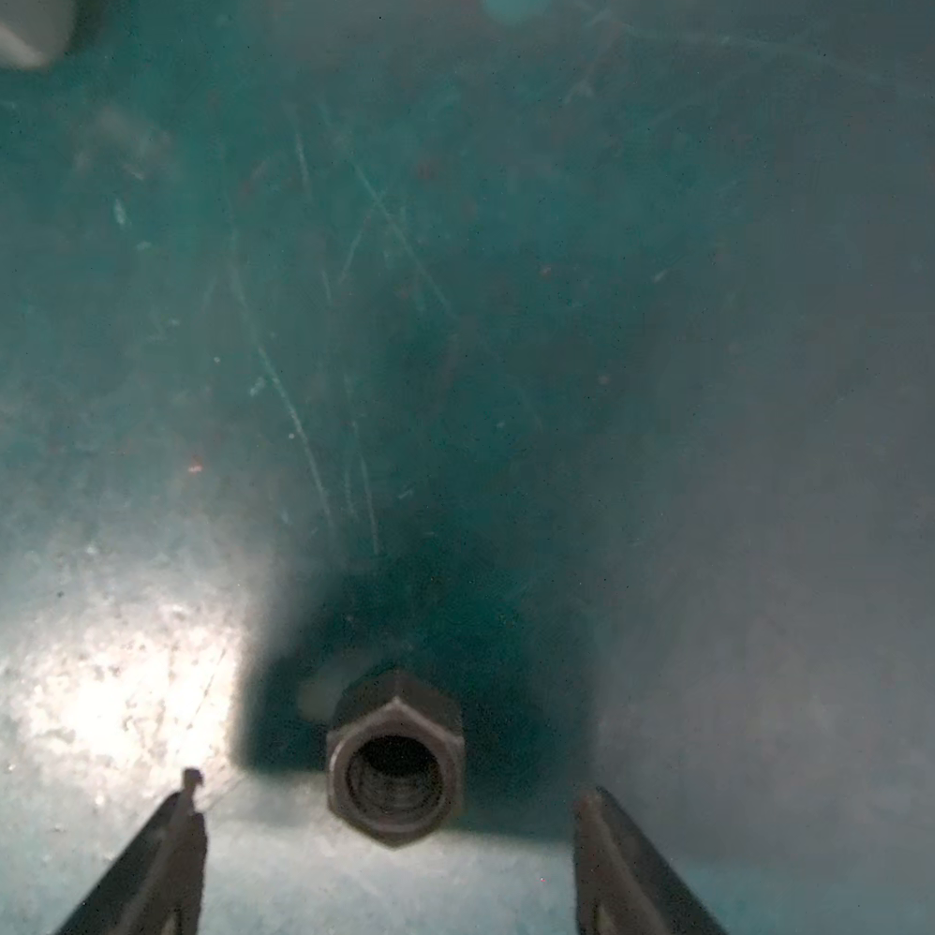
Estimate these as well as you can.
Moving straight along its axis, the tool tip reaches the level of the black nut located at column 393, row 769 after 1.2 cm.
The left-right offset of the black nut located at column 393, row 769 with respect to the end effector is 0.3 cm right.
